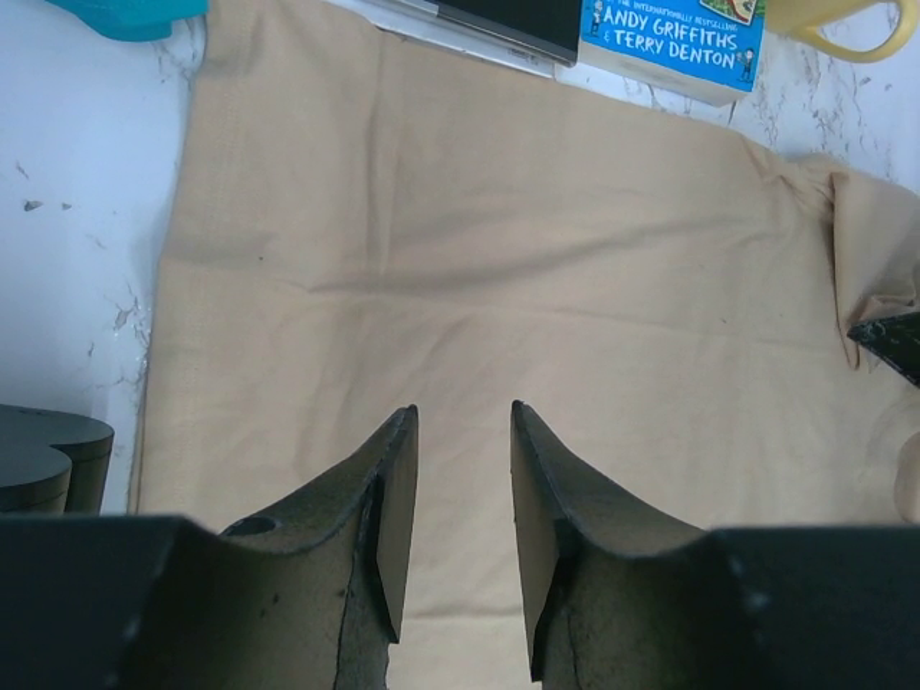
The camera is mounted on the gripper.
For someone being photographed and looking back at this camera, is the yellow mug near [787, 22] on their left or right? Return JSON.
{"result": "left"}
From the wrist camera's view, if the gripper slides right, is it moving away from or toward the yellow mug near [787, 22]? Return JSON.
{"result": "toward"}
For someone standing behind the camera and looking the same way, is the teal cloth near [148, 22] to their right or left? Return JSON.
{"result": "left"}
